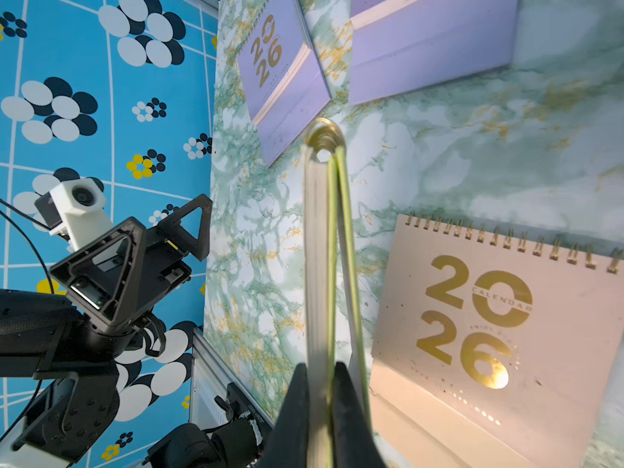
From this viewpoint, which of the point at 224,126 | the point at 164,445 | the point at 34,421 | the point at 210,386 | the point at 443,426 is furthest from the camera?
the point at 210,386

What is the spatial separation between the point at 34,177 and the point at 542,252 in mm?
685

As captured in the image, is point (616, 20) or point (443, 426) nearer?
point (616, 20)

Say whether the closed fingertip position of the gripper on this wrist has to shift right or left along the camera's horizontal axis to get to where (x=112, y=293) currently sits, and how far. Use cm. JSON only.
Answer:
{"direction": "left", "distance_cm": 16.5}

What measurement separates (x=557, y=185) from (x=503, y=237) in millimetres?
44

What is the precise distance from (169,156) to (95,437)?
473 mm

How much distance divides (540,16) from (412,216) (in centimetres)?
15.4

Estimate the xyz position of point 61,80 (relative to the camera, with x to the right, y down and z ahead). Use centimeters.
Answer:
(-42.9, -24.6, 44.3)

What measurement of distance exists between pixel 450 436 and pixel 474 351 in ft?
0.235

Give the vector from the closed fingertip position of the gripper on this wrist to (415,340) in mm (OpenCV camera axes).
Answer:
(90, 38, 134)

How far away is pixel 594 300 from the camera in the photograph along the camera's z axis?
0.509ft

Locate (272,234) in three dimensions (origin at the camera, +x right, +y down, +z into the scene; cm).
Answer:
(-6.1, 0.0, 40.7)

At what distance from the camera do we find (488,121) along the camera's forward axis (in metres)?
0.201

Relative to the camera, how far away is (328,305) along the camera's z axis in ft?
0.250

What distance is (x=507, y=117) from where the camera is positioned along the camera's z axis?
0.193m

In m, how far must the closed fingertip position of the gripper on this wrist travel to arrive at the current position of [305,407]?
0.023

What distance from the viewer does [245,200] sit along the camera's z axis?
0.463 meters

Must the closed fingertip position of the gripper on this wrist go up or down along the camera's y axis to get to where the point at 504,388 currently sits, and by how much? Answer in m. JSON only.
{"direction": "down", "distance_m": 0.052}

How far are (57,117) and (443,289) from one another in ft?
2.089

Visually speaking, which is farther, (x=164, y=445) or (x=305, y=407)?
(x=164, y=445)

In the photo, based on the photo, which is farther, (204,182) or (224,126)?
(204,182)

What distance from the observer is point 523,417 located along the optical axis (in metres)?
0.179

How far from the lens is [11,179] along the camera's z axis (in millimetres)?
425

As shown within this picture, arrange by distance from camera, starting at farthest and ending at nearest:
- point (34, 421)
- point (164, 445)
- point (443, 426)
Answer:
point (164, 445)
point (34, 421)
point (443, 426)

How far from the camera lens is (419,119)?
240 mm

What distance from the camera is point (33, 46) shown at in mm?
415

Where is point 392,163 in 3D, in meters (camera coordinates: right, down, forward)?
(0.080, -0.066, 0.259)
